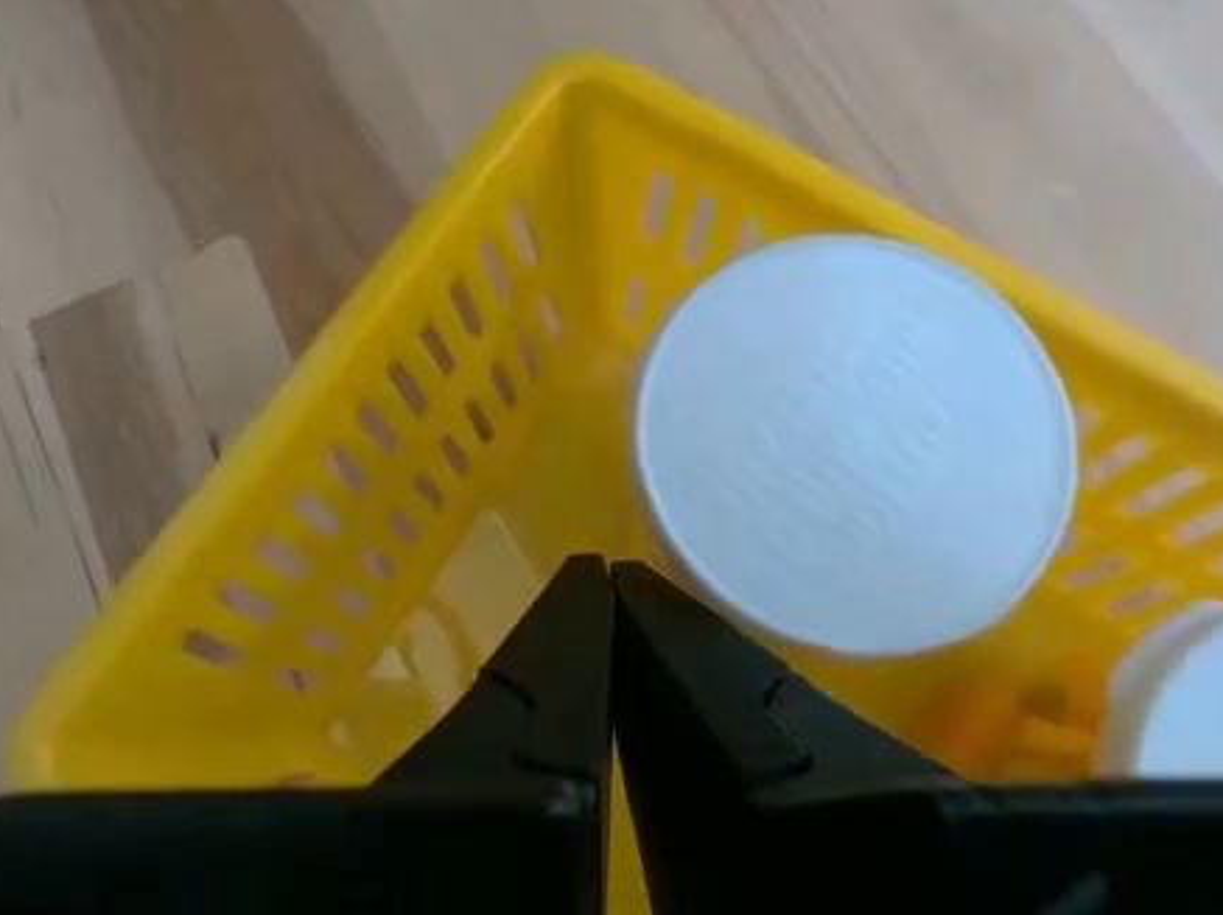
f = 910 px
The yellow basket at pixel (359, 549) is where the white cap at pixel (857, 443) needs to go. Does it have to move closer to the camera or farther from the camera?
Farther
Estimate the width of the white cap at pixel (857, 443): is it above 8 centimetres? Yes or no?
No
Which horizontal direction in the frame leads the white cap at pixel (857, 443) to the yellow basket at pixel (359, 549)?
Left
